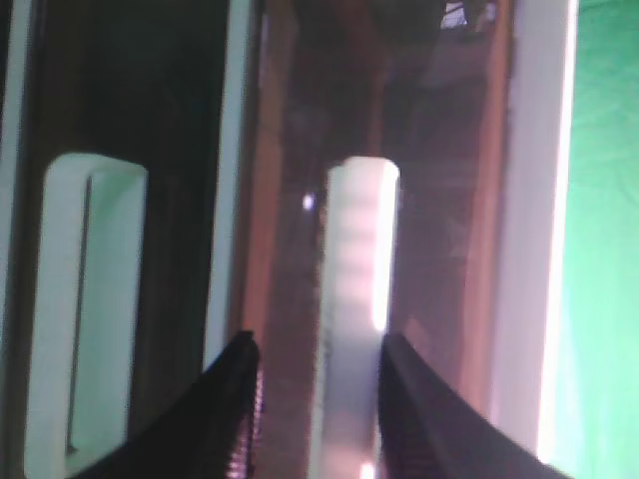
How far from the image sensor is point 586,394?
32.7cm

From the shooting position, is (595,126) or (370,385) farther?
(595,126)

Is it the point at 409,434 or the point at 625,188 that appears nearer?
the point at 409,434

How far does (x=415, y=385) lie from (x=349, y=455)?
0.03 meters

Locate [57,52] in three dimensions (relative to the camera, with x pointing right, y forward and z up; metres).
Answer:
(-0.104, 0.195, 0.067)

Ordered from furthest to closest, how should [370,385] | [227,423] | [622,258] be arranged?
1. [622,258]
2. [370,385]
3. [227,423]

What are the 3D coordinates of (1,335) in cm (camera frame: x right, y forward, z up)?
(-11.6, 17.9, -4.2)

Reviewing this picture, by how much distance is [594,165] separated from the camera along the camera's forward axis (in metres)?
0.33

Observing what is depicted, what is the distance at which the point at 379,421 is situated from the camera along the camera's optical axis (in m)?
0.11

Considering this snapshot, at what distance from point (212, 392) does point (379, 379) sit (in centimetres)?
4.0

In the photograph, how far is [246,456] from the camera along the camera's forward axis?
0.10m

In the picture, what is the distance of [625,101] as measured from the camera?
326 millimetres

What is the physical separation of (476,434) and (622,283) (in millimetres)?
303

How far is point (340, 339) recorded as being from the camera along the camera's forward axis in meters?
0.11

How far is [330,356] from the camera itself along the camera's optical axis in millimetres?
109

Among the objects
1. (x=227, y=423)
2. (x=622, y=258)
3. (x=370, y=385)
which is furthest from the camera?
(x=622, y=258)

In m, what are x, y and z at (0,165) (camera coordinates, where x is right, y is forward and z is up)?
(-0.118, 0.182, 0.021)

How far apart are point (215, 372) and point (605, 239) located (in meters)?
0.31

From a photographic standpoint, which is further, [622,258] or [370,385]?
[622,258]

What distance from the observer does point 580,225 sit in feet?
1.08

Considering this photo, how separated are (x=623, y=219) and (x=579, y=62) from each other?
0.11 meters

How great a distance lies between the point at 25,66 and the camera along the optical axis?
0.613 feet
